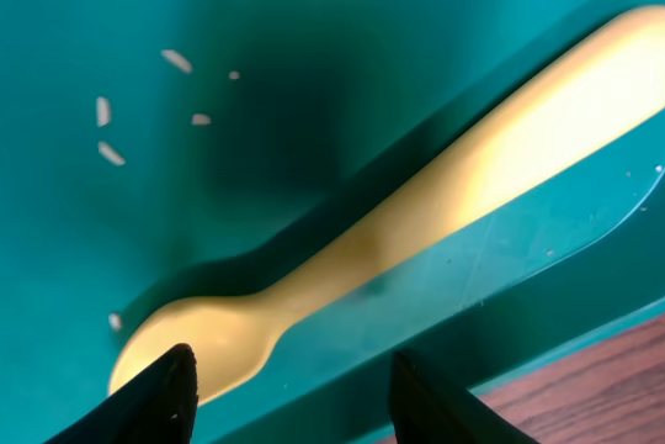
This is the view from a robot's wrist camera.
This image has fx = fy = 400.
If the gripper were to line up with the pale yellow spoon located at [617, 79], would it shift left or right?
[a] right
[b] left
a
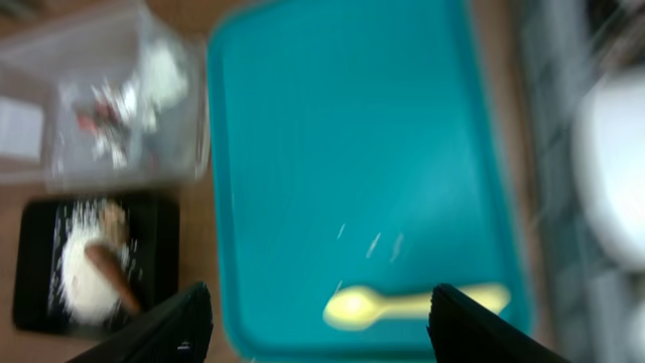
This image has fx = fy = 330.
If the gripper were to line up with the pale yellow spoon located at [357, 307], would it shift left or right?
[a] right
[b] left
a
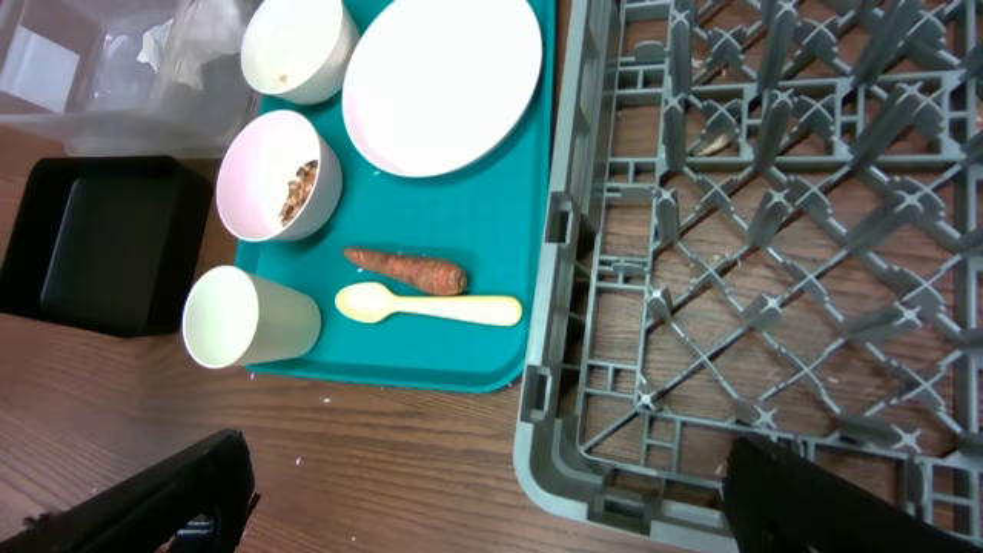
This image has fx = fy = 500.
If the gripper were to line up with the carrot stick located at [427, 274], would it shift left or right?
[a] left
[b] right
a
